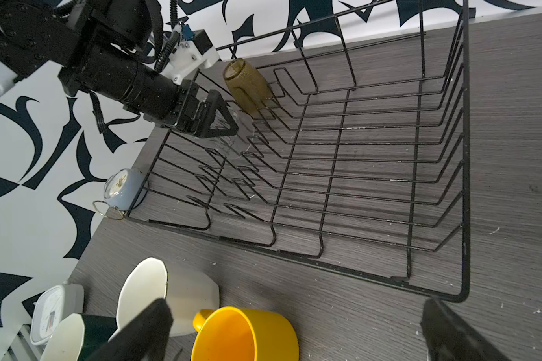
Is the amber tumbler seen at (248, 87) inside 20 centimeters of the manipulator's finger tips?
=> Nope
